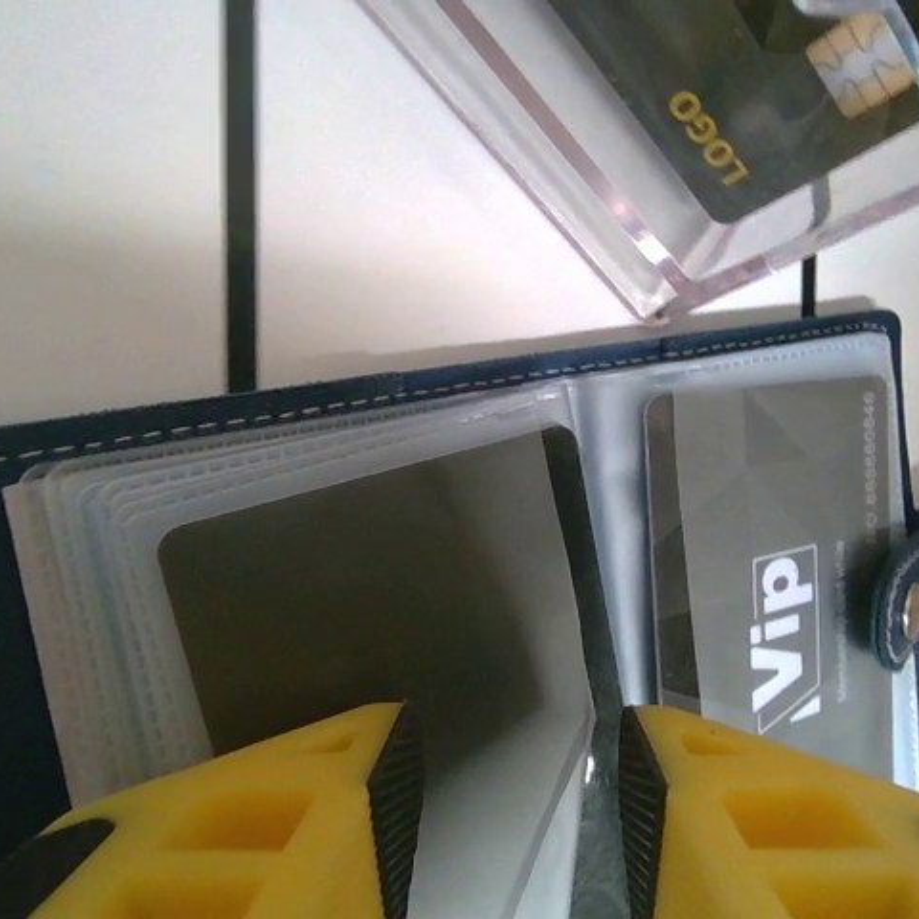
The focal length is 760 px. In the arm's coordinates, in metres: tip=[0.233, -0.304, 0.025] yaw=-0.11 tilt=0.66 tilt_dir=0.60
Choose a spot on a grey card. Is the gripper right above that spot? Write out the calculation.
Grey card: at (761, 556)
Where the gripper would land: (499, 726)
Offset right in the image ≈ 0.048 m
Offset up in the image ≈ 0.018 m
Image right, in the arm's axes = (cos(yaw), sin(yaw)) = (cos(-0.11), sin(-0.11)) = (0.994, -0.110)
Image up, in the arm's axes = (-sin(yaw), cos(yaw)) = (0.110, 0.994)
Move = offset right × image right + offset up × image up = 0.048 × (0.994, -0.110) + 0.018 × (0.110, 0.994) = (0.050, 0.013) m
Goal = tip + move = (0.233, -0.304) + (0.050, 0.013) = (0.283, -0.291) m
Distance to move = √(0.050² + 0.013²) = 0.052 m
Lined up (within 0.02 m)? 0.052 ≥ 0.02, so no
